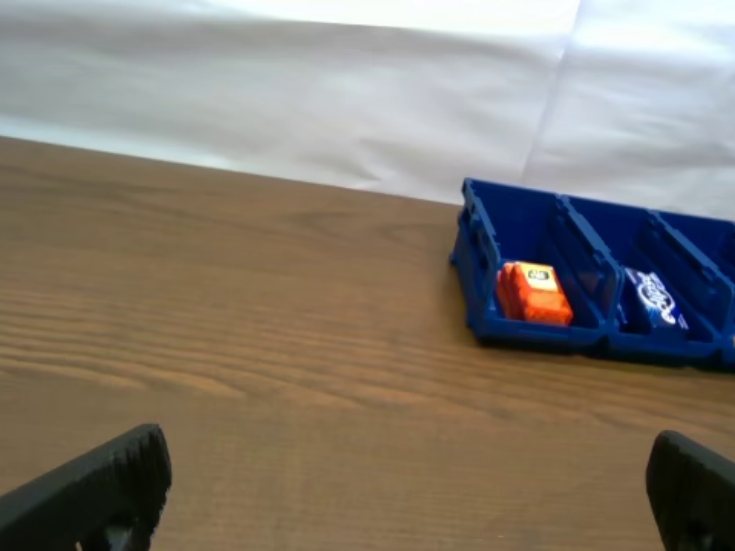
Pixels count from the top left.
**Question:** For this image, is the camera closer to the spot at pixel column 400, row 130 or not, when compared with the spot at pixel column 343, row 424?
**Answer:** nope

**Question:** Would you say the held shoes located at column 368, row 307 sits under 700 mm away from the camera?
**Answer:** This photo doesn't show any held shoes.

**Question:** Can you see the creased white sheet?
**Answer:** yep

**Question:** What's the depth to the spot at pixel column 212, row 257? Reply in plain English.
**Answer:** 446 mm, roughly.

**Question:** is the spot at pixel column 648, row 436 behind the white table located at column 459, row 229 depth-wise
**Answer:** I can't see the white table here.

